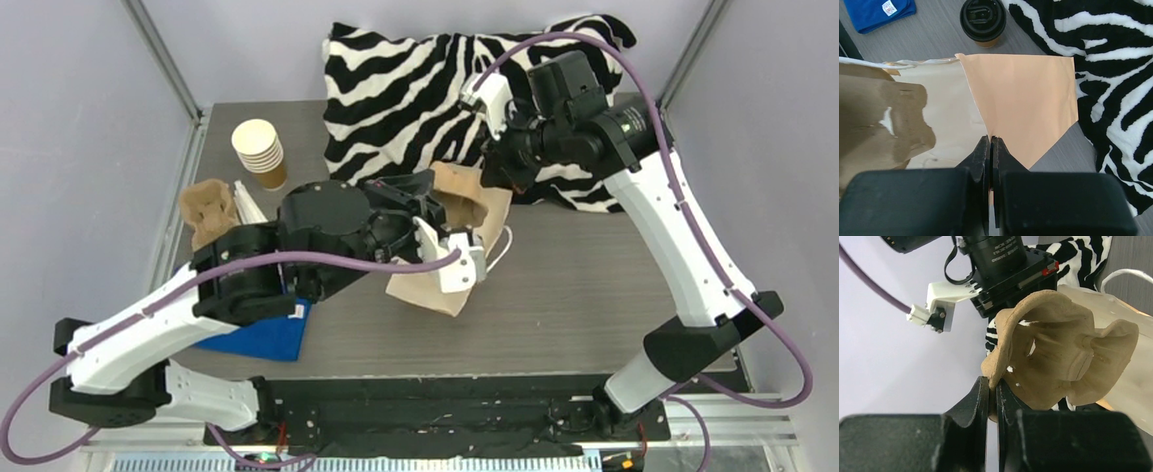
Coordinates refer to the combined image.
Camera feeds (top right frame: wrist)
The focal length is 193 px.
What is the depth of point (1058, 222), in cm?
2.9
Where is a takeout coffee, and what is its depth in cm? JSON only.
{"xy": [983, 20], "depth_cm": 35.3}
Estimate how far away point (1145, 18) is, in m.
0.286
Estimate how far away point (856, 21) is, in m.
0.437
